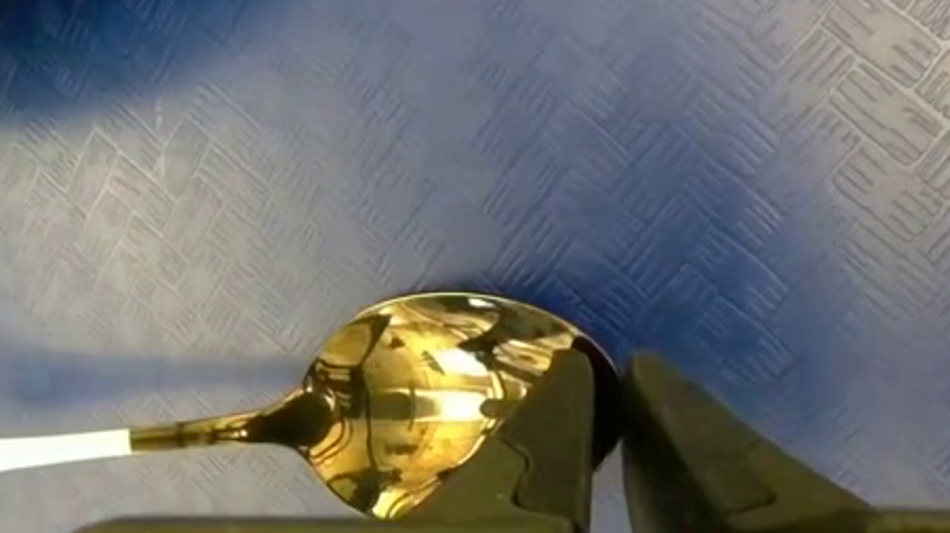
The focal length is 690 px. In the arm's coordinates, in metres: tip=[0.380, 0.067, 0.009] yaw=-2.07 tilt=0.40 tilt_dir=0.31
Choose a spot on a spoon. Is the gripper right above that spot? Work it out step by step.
Spoon: pixel (426, 369)
Going straight down, the gripper lands at: (606, 373)
Gap right in the image ≈ -0.028 m
Gap up in the image ≈ 0.001 m
Image right, in the arm's axes = (cos(yaw), sin(yaw)) = (cos(-2.07), sin(-2.07)) = (-0.479, -0.878)
Image up, in the arm's axes = (-sin(yaw), cos(yaw)) = (0.878, -0.479)
Move = gap right * image right + gap up * image up = -0.028 * (-0.479, -0.878) + 0.001 * (0.878, -0.479) = (0.014, 0.024) m
Goal = tip + move = (0.380, 0.067) + (0.014, 0.024) = (0.394, 0.091) m
Length of the move = sqrt(0.014^2 + 0.024^2) = 0.028 m
Lined up (within 0.02 m)? 0.028 >= 0.02, so no
